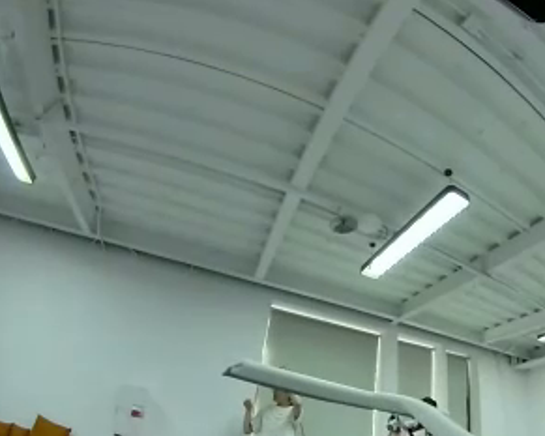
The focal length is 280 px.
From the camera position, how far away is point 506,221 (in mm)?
1751

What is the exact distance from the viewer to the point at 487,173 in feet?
5.11

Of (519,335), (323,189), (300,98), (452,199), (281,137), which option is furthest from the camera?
(519,335)

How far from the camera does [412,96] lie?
142.0cm

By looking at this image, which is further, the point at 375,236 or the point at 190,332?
the point at 190,332

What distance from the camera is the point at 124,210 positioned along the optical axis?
2.73 metres

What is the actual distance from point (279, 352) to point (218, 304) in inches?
31.74

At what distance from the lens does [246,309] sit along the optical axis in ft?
9.36

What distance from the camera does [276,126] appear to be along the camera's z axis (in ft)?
5.90

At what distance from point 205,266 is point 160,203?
72.6cm

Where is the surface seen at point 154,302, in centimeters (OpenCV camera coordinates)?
(-116.9, 74.7, 268.2)

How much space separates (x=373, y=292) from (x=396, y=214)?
1.31 metres

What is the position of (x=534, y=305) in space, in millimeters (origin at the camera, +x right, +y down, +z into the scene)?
(3081, 824, 2326)

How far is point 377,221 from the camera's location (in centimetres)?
185.3

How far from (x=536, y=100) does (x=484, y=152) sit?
438 millimetres

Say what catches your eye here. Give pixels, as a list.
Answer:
- blade [353,395]

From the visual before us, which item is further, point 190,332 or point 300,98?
point 190,332

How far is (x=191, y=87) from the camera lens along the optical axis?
1.72 m
